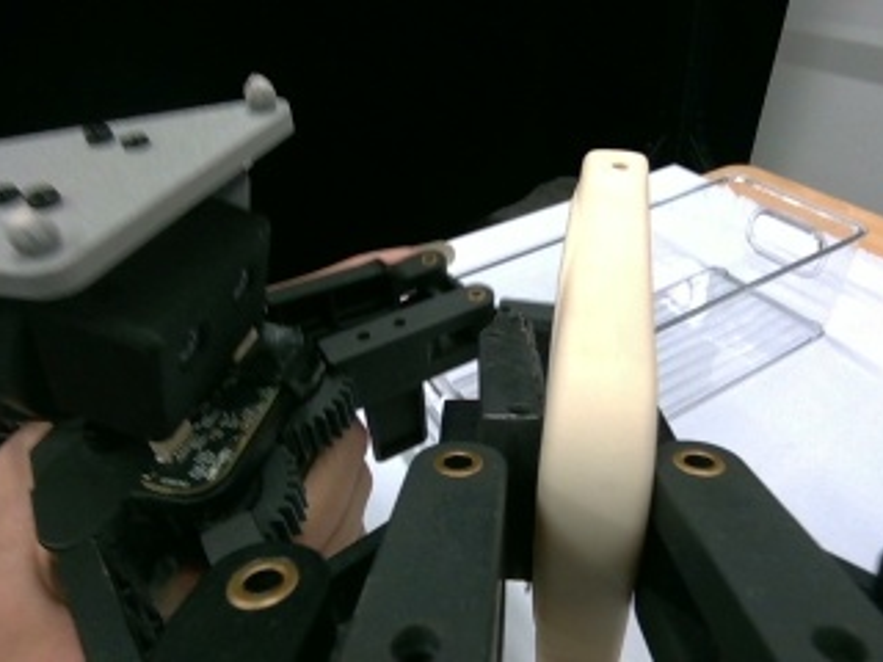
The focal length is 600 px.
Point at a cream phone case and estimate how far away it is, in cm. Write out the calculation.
Pixel: (597, 415)
Edges: (548, 402), (655, 412)
Size in pixels = sqrt((655 - 548)**2 + (412 - 402)**2) = 107 px
Actual size ~ 1.3 cm
Depth = focal length * actual size / size in pixels = 600 * 1.3 / 107 = 7.3 cm
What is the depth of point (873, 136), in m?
1.399
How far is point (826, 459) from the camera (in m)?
0.303
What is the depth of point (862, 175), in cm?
145.7
